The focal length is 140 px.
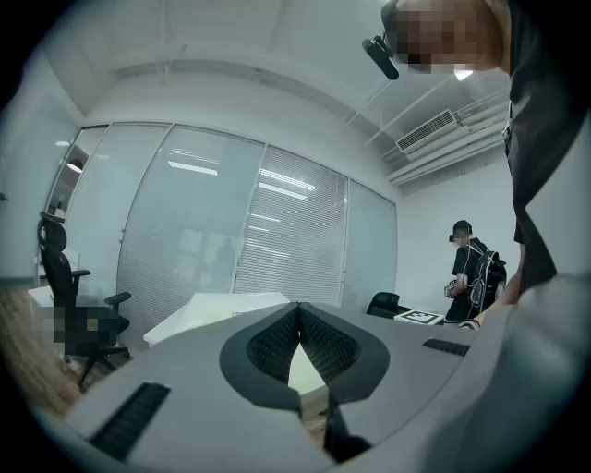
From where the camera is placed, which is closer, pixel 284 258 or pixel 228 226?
pixel 228 226

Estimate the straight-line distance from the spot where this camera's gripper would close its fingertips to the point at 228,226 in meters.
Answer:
1.138

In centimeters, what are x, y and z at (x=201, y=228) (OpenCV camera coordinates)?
(-76.5, -6.4, 100.2)

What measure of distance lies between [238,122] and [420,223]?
9.028ft

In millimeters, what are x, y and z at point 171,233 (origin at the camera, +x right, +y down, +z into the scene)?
(-1002, -27, 898)

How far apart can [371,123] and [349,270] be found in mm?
2354

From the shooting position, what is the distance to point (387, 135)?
1.788 meters

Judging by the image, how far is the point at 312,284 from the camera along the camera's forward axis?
1281 mm

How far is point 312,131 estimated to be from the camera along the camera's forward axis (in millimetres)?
1563

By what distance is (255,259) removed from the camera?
113.1cm

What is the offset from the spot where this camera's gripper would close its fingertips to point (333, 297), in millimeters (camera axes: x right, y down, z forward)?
(378, 570, 1233)

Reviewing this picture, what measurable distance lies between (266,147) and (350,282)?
1.701 meters

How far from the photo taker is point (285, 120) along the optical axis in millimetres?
1444

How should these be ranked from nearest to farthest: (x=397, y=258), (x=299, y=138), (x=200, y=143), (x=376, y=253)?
(x=200, y=143), (x=299, y=138), (x=376, y=253), (x=397, y=258)

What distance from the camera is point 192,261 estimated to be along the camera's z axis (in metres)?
0.942

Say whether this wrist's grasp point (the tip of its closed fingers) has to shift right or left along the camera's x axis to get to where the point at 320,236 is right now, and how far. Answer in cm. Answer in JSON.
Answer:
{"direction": "right", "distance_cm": 23.9}

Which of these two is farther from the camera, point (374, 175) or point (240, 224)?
point (374, 175)

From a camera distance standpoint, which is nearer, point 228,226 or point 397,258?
point 228,226

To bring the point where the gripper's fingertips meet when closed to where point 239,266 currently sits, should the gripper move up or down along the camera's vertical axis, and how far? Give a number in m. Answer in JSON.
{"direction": "down", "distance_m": 0.192}

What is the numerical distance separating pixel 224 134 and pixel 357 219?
176.4cm

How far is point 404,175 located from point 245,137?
2.273 meters

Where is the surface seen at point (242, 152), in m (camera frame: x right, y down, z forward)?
(-0.533, -0.829, 1.208)

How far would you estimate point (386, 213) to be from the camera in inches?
72.81

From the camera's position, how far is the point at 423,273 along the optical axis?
147.1 cm

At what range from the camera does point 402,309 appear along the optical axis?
104.0cm

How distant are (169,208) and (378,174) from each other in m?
2.669

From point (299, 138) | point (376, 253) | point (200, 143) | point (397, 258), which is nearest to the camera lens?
point (200, 143)
